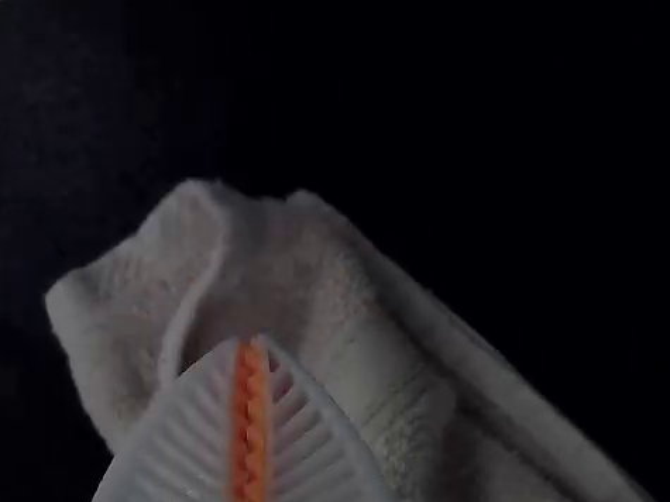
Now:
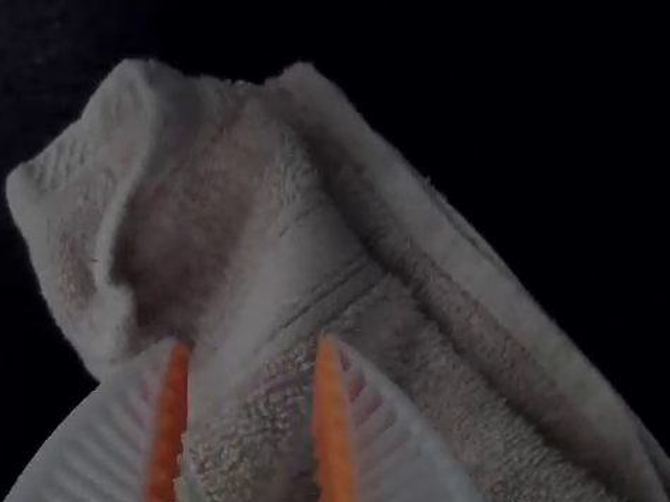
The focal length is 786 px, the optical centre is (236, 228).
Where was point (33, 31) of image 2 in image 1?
[61, 164]
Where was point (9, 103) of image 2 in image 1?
[43, 233]
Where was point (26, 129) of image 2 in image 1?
[60, 257]
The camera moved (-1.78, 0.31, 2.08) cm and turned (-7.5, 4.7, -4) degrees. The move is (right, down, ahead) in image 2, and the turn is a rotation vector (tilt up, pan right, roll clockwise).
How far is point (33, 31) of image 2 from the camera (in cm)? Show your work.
Same point in image 1: (61, 164)
Lens distortion: too large to triangulate
Estimated depth: about 32.4 cm
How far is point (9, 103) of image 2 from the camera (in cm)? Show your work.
Same point in image 1: (43, 233)
Lens distortion: too large to triangulate
Estimated depth: about 31.4 cm
